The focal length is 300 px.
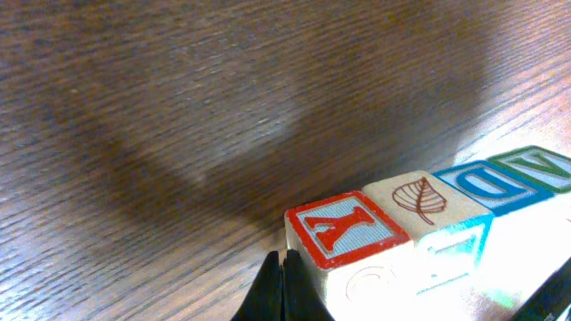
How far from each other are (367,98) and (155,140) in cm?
6.9

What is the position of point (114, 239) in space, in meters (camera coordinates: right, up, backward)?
(-0.044, -0.020, -0.075)

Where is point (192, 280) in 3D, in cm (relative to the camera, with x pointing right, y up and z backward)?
(-2.9, -3.8, -9.2)

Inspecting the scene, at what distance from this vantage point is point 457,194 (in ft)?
0.33

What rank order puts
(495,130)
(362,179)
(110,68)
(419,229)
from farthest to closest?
(495,130)
(362,179)
(419,229)
(110,68)

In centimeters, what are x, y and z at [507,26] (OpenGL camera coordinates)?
(10.0, 6.0, -13.1)

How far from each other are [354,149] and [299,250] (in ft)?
0.14

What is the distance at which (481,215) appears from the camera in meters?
0.09

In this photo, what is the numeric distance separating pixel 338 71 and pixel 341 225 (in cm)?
4.8

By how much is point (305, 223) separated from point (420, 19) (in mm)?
81

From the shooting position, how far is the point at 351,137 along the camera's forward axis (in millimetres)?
105

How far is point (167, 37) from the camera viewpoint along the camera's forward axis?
66mm

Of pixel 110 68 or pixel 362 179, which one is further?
pixel 362 179

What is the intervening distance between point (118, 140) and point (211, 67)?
0.091 feet

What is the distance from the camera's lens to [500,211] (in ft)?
0.31

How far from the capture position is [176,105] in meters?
0.07

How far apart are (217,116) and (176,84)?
0.01m

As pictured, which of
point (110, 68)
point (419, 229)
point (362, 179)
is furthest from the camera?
point (362, 179)

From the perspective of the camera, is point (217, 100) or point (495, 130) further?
point (495, 130)

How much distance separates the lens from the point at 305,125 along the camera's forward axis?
9.3 centimetres

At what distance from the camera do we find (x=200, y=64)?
0.07 meters

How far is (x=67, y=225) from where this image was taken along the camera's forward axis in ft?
0.22
